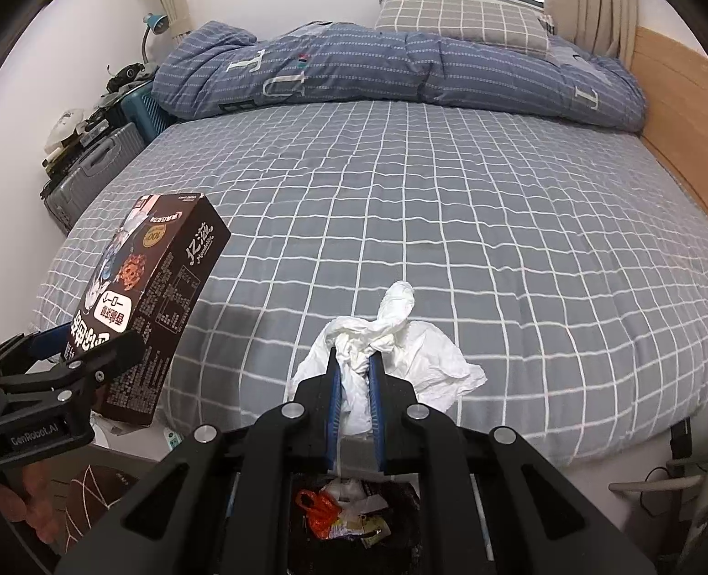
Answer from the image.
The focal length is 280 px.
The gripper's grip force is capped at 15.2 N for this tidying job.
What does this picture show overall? A black gripper holds something white and crumpled over a bin, in front of a neatly made bed, while a second gripper holds a box on the left.
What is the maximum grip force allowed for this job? 15.2 N
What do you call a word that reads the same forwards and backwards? A palindrome
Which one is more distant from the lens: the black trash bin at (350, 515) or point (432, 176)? The black trash bin at (350, 515).
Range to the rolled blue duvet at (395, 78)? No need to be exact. Looks like 61 centimetres.
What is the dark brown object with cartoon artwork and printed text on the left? It is a printed cardboard box.
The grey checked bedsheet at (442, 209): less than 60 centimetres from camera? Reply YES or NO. YES
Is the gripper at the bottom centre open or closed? It is closed on the item it is holding.
